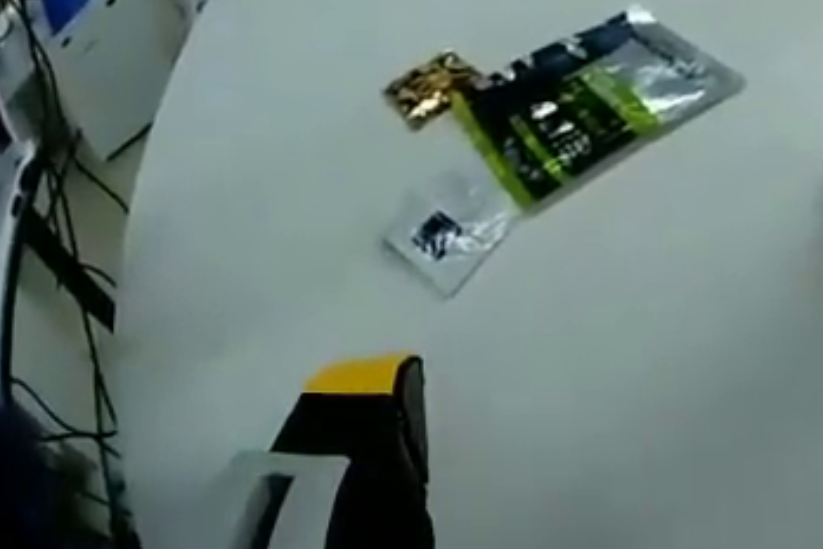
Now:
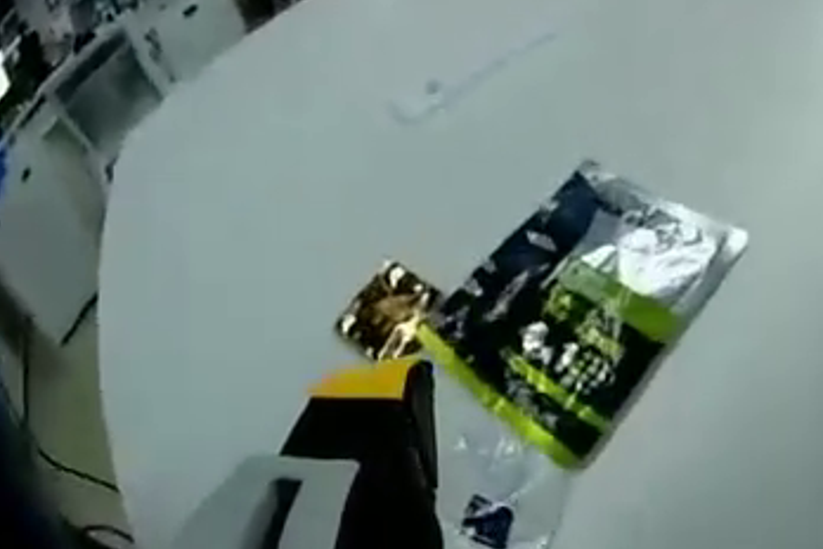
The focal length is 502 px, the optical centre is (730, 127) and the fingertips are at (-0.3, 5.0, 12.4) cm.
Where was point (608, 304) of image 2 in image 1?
[612, 101]
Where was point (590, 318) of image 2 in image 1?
[592, 107]
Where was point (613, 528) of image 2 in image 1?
[543, 267]
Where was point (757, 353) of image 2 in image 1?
[720, 163]
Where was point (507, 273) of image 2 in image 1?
[540, 67]
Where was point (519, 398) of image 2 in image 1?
[509, 152]
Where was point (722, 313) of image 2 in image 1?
[702, 128]
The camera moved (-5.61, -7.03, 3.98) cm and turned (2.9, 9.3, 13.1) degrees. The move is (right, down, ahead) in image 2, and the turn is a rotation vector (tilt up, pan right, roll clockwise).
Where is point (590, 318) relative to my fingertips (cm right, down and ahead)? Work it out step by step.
Same point in image 1: (592, 107)
Lens distortion: too large to triangulate
Depth ~ 23.6 cm
Right of the camera ~ -7.1 cm
Down from the camera ~ 9.7 cm
Offset = (right, down, depth) - fingertips = (-7.1, 9.7, 23.6) - (-0.3, 5.0, 12.4) = (-6.8, 4.7, 11.2) cm
If I closed now, would that point be between the fingertips? no
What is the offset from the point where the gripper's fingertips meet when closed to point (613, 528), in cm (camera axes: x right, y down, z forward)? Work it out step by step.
Same point in image 1: (543, 267)
Lens distortion: too large to triangulate
Depth ~ 15.6 cm
Right of the camera ~ -4.9 cm
Down from the camera ~ 16.8 cm
Offset = (right, down, depth) - fingertips = (-4.9, 16.8, 15.6) - (-0.3, 5.0, 12.4) = (-4.6, 11.8, 3.2) cm
If I closed now, would that point be between the fingertips? no
